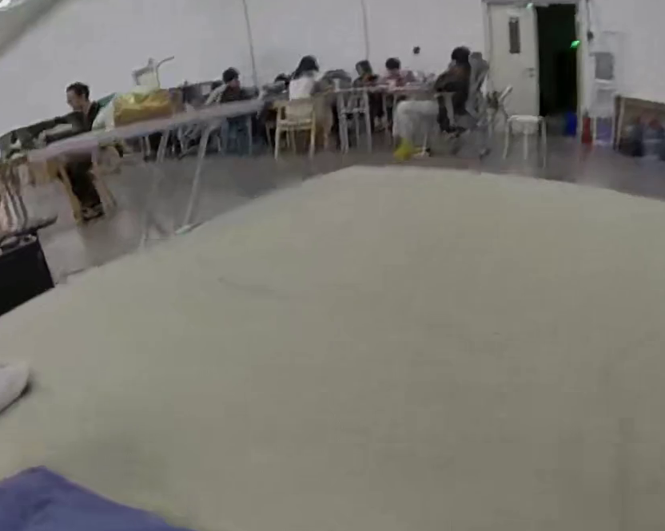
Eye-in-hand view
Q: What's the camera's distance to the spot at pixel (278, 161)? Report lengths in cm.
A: 520.1 centimeters
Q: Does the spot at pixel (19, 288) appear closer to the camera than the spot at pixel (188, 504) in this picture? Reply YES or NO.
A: NO
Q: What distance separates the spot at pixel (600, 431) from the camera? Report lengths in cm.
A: 31.9 centimeters
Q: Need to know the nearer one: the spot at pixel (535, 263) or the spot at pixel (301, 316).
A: the spot at pixel (301, 316)
